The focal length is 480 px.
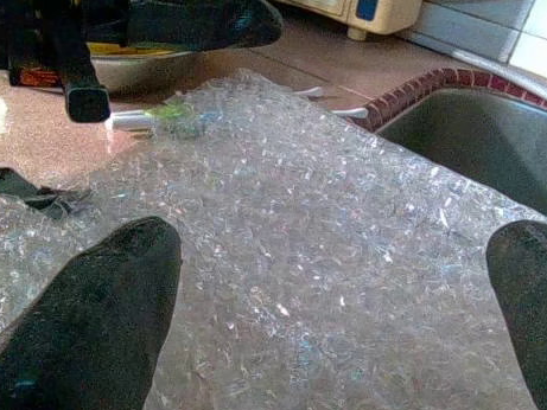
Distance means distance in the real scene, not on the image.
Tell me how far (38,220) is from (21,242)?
1.3cm

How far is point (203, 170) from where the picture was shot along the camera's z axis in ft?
0.585

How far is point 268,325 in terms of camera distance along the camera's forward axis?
12.8 cm

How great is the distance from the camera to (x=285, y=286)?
0.456ft

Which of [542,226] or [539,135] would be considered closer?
[542,226]

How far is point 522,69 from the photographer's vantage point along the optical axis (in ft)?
1.662

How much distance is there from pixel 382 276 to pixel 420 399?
4.1cm

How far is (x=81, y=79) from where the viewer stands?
0.512ft

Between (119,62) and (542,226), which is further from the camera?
(119,62)

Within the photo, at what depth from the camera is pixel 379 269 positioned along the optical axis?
14.7cm

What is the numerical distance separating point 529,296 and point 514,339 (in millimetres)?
11

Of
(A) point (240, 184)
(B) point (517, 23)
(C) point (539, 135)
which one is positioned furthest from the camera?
(B) point (517, 23)

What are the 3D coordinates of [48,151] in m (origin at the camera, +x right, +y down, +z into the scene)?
(-0.103, -0.024, 0.225)

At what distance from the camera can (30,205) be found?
0.567 feet

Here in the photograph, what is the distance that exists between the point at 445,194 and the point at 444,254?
32 millimetres

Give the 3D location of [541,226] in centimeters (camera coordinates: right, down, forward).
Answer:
(5.0, 0.4, 8.5)

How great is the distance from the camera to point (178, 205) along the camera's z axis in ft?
0.536

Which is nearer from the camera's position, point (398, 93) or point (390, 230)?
point (390, 230)

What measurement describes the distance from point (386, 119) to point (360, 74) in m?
0.063

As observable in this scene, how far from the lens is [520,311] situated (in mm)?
82

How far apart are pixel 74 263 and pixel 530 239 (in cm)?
7.8

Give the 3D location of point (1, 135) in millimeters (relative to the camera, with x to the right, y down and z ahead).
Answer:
(-126, -32, 231)

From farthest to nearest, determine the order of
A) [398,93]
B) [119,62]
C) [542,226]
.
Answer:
1. [398,93]
2. [119,62]
3. [542,226]
